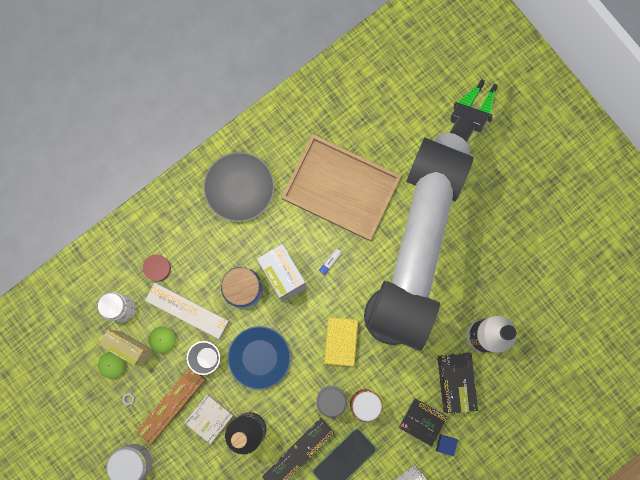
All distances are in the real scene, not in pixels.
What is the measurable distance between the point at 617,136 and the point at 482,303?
0.507 metres

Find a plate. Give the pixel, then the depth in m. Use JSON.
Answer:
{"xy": [259, 357], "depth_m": 2.216}

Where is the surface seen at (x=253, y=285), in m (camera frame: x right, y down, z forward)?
(-0.146, 0.100, 2.143)

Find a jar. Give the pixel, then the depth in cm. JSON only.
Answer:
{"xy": [129, 463], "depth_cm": 208.9}

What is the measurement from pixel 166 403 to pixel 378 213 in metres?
0.645

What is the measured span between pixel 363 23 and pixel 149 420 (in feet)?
3.428

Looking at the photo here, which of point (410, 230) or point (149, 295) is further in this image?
point (149, 295)

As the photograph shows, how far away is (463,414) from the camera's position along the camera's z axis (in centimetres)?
220.5

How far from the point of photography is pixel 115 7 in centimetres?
305.1

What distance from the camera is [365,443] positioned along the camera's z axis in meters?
2.189

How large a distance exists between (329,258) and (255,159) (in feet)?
0.927

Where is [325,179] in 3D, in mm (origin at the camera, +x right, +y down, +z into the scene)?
(13, -141, 2266)

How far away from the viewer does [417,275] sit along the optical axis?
1.865 meters

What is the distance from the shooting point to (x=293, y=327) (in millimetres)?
2228

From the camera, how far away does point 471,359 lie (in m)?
2.140

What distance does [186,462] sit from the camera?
219.2 cm

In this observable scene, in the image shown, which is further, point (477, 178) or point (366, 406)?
point (477, 178)

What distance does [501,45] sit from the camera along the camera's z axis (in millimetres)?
2308

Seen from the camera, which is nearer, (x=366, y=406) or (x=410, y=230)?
(x=410, y=230)
